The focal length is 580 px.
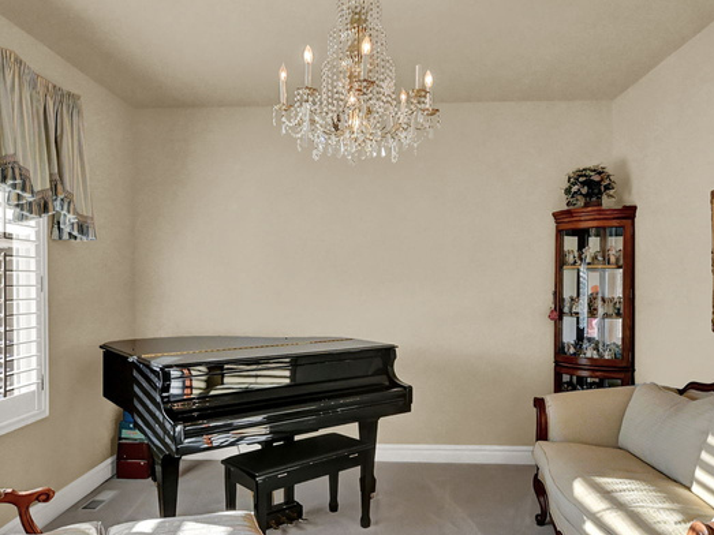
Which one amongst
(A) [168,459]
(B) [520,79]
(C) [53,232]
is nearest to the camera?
(A) [168,459]

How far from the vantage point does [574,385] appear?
4077 millimetres

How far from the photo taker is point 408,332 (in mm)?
4403

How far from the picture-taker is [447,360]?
4.40 m

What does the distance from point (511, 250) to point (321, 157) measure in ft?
5.19

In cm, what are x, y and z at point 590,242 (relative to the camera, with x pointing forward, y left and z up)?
(408, -161, 17)

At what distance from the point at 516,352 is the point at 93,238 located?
9.95 feet

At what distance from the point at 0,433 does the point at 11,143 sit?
143 cm

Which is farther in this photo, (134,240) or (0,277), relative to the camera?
(134,240)

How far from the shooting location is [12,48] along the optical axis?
3063 mm

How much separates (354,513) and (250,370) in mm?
1125

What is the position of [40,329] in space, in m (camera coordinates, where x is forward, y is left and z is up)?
(3.29, 1.81, -0.36)

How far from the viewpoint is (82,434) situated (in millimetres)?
3704

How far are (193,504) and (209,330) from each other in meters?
1.30

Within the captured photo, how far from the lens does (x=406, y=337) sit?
4405 millimetres

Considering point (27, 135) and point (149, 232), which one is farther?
point (149, 232)

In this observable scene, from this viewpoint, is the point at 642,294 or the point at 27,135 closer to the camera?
the point at 27,135

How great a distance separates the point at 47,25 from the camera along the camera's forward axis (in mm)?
3065

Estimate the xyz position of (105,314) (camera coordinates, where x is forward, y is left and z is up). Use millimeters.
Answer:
(4032, 1751, -336)

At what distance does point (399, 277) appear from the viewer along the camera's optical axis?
4.42 meters

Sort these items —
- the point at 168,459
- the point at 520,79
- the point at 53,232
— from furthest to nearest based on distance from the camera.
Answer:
1. the point at 520,79
2. the point at 53,232
3. the point at 168,459

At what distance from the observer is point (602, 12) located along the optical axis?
2.99 meters

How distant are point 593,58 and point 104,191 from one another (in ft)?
10.6
